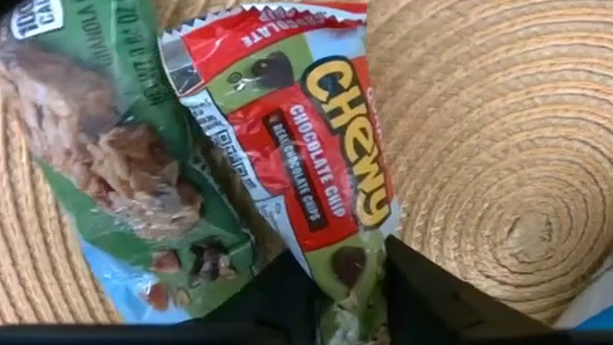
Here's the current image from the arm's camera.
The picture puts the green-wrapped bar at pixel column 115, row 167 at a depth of 8.0 cm.
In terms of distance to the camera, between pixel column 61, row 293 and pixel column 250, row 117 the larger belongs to pixel column 61, row 293.
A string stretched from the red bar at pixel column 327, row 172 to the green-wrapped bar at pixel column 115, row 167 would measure 4.3 cm.
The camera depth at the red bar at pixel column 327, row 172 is 7.9 cm.
